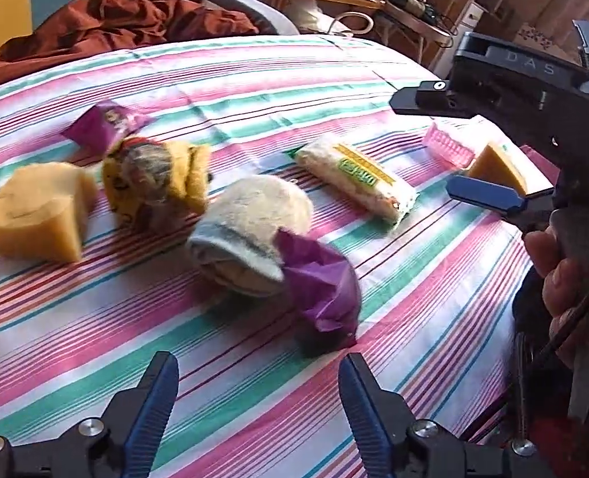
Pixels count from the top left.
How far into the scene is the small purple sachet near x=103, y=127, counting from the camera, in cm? The small purple sachet near x=103, y=127 sits about 21.5 cm away.
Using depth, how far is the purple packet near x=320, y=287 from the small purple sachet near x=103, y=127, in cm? 18.6 cm or so.
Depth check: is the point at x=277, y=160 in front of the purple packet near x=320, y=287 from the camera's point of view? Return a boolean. False
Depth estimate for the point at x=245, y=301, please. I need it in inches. The depth is 7.7 in.
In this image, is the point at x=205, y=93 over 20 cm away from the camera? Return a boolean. True
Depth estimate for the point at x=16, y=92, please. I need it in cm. Roughly 24.5 cm.
